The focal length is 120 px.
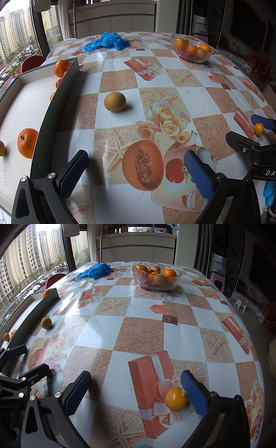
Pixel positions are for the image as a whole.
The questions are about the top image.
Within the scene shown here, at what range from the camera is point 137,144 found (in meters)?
0.12

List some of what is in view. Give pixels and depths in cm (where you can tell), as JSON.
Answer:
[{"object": "table", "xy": [190, 94], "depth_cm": 17.4}, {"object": "big orange", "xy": [27, 143]}, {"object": "box", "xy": [57, 109], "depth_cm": 13.0}, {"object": "brown round fruit", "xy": [115, 101], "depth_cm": 13.3}]

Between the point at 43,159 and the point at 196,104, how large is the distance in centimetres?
21.4

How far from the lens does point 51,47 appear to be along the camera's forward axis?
3.005 feet

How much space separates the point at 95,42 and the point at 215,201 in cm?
44.8

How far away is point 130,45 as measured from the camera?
324 millimetres

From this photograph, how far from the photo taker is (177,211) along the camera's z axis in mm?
72

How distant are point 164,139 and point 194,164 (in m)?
0.05

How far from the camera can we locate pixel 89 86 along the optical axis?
183mm

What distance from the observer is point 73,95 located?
0.17 metres

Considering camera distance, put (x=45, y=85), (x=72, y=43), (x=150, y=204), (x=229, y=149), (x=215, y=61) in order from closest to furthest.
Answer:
1. (x=150, y=204)
2. (x=229, y=149)
3. (x=45, y=85)
4. (x=215, y=61)
5. (x=72, y=43)

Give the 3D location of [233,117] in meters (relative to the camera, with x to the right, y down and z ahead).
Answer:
(0.162, 0.007, 0.145)

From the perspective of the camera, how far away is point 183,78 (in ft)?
0.67

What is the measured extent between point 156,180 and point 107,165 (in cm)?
5.0

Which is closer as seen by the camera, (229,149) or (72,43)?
(229,149)

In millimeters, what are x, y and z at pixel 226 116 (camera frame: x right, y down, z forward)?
(144, 4, 147)

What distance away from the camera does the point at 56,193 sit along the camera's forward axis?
42mm

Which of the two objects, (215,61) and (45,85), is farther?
(215,61)
